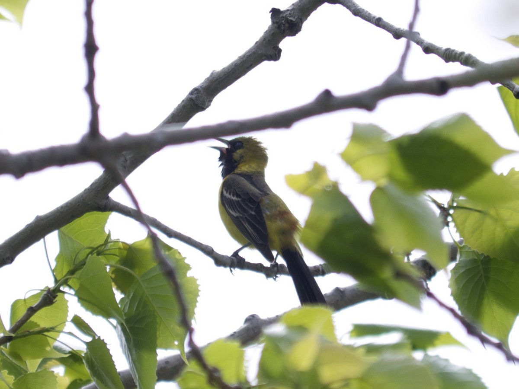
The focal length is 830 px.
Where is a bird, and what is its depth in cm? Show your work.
Pixel: (260, 212)
Edges: (220, 138), (309, 303)
Span in the image = sqrt((309 - 220)^2 + (303 - 138)^2) = 187 px
Physical span ≈ 15.5 cm
Depth = focal length * physical span / span in the image = 830 * 15.5 / 187 = 68.8 cm
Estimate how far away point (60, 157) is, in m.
0.282
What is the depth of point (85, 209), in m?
0.425
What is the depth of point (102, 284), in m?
0.371
